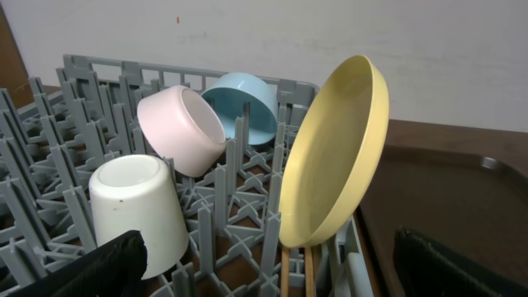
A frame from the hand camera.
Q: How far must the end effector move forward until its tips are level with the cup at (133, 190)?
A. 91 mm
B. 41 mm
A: A. 91 mm
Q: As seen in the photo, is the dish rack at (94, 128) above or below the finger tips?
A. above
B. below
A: A. above
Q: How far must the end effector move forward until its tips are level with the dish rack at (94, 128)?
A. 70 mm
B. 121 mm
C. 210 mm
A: C. 210 mm
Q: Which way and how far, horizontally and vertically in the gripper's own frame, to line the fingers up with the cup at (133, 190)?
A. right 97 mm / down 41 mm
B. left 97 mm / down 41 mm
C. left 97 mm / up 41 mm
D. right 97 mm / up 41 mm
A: B. left 97 mm / down 41 mm
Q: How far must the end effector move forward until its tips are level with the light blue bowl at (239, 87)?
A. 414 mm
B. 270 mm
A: B. 270 mm
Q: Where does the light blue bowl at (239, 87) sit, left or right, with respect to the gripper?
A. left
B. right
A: A. left
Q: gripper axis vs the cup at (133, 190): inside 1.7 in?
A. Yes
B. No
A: B. No
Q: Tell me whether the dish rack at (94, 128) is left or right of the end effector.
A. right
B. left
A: B. left
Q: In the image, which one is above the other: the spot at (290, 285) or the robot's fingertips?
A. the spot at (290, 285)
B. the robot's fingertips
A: B. the robot's fingertips
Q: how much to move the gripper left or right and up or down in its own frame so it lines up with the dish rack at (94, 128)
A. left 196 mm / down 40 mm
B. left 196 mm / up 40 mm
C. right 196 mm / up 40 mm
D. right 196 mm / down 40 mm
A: A. left 196 mm / down 40 mm
